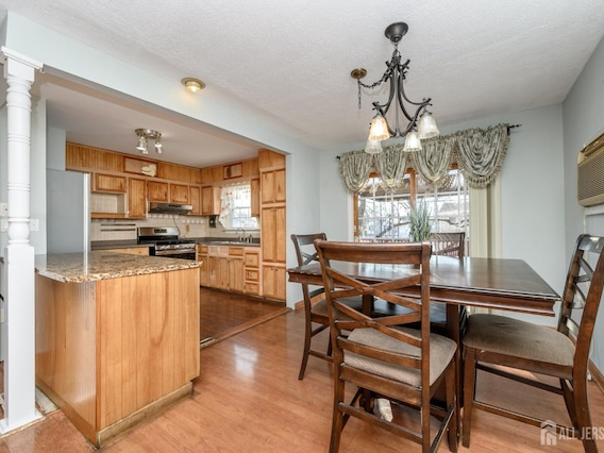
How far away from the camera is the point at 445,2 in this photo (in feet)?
4.93

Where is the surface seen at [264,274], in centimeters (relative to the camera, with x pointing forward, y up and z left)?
(429, -76, 58)

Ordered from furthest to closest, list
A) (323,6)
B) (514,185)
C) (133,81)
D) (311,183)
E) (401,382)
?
(311,183) → (514,185) → (133,81) → (323,6) → (401,382)

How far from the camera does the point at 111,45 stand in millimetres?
1933

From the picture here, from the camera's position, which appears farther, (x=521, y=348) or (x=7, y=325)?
(x=7, y=325)

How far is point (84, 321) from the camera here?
1549 mm

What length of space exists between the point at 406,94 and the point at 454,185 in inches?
56.6

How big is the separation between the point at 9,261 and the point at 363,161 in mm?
3641

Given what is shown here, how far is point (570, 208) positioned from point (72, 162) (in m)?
6.14

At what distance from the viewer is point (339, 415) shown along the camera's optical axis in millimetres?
1264

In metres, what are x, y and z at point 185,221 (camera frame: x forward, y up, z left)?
(5.82, 0.10, 2.44)

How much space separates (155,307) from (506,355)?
195 cm

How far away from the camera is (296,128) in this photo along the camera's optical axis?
11.5 feet

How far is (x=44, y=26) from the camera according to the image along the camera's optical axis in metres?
1.75

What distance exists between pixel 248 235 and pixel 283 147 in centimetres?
234

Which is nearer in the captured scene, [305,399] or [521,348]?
[521,348]

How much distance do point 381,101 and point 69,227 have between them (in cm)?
342

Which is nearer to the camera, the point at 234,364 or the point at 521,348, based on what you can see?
the point at 521,348

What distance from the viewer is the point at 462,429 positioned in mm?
1412

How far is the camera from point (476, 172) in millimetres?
3028

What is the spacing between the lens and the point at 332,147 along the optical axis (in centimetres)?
431

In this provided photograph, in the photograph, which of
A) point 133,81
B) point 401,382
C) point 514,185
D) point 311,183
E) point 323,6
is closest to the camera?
point 401,382

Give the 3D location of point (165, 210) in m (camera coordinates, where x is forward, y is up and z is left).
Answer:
(5.04, 0.30, 2.48)
